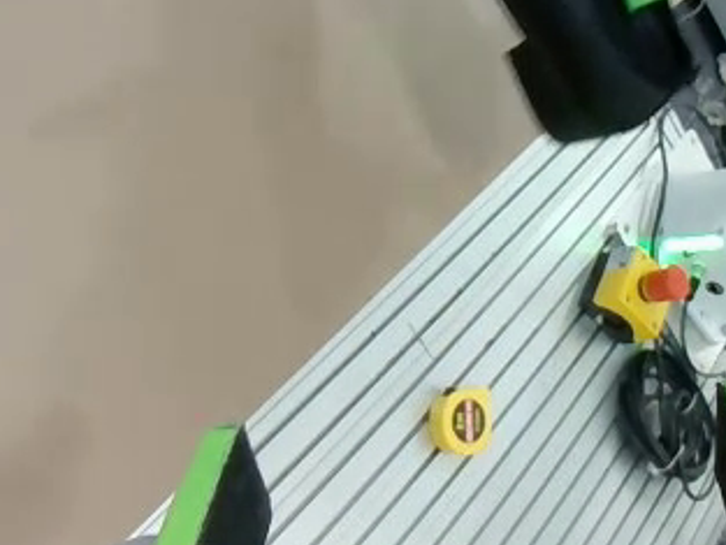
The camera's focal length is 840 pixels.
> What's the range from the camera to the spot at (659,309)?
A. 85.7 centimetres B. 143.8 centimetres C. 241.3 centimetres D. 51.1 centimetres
A
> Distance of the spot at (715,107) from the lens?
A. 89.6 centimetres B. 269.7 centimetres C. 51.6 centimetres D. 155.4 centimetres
B
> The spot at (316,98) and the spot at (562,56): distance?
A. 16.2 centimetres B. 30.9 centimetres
A
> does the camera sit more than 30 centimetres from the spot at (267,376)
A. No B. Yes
B
